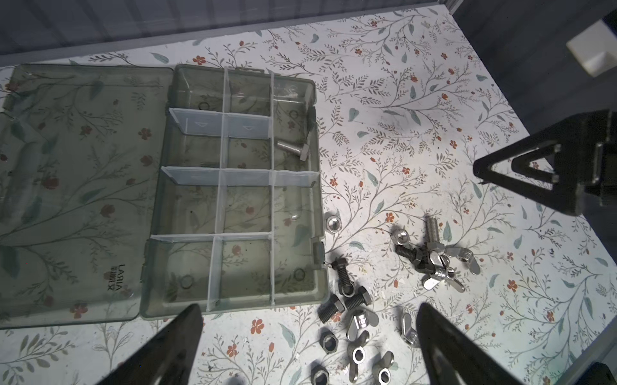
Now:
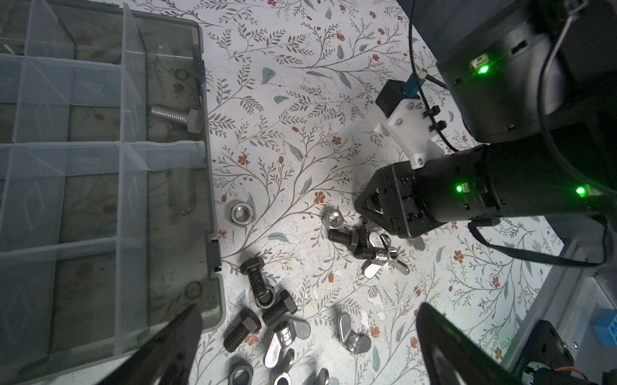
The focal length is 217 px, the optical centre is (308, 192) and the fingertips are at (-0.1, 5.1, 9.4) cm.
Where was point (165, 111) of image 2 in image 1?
[286, 144]
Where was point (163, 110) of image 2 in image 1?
[285, 143]
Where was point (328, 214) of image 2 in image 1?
[396, 232]
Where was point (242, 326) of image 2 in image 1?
[333, 306]
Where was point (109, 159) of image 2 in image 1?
[260, 179]
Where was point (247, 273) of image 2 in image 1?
[337, 269]
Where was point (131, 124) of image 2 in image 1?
[273, 156]
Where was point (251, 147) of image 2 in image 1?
[339, 172]
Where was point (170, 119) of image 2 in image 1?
[289, 149]
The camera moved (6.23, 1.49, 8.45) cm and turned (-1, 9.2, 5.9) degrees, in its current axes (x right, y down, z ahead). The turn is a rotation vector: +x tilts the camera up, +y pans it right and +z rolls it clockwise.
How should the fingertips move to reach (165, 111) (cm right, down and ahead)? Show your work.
Match in image 1: (286, 144)
Lens distortion: small
Corrected for the turn = (286, 144) rotated by (1, -9.2, -5.9) degrees = (245, 143)
Shift in x = 245 - 165 = 80 px
Pixels from centre = 245 - 308 = -63 px
Depth = (focal length × move right - pixels from centre × move ahead) / shift = (217 × 6.23 - (-63) × 8.45) / 80 = (1351.91 - (-532.35)) / 80 = 1884.26 / 80 = 23.6 cm
Right of the camera ≈ -15.7 cm
Down from the camera ≈ -8.2 cm
From the fingertips = (right, down, depth) - fingertips = (-15.7, -8.2, 23.6) - (-0.1, 5.1, 9.4) = (-15.6, -13.3, 14.2) cm
Between the fingers? no
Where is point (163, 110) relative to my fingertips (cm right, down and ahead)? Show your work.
Match in image 1: (285, 143)
Lens distortion: small
Corrected for the turn = (285, 143) rotated by (1, -9.2, -5.9) degrees = (243, 142)
Shift in x = 243 - 163 = 80 px
Pixels from centre = 243 - 308 = -65 px
Depth = (focal length × move right - pixels from centre × move ahead) / shift = (217 × 6.23 - (-65) × 8.45) / 80 = (1351.91 - (-549.25)) / 80 = 1901.16 / 80 = 23.8 cm
Right of the camera ≈ -16.0 cm
Down from the camera ≈ -8.4 cm
From the fingertips = (right, down, depth) - fingertips = (-16.0, -8.4, 23.8) - (-0.1, 5.1, 9.4) = (-15.9, -13.5, 14.4) cm
Between the fingers? no
